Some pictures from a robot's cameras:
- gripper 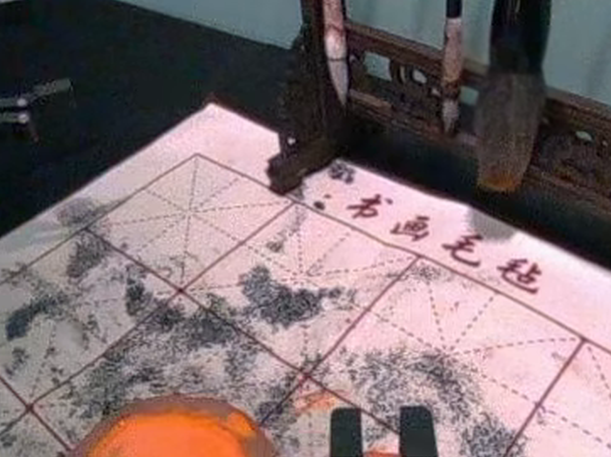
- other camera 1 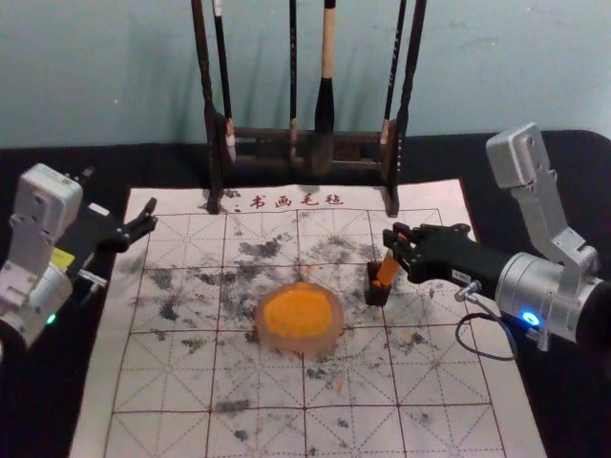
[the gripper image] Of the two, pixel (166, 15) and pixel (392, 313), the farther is pixel (166, 15).
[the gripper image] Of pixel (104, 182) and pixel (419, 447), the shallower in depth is pixel (419, 447).
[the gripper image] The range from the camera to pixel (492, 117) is 301 millimeters.
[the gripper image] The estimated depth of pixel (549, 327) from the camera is 330 millimeters.
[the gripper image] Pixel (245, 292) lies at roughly 383 millimeters from the camera.
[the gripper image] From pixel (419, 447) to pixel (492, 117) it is 190 millimeters.
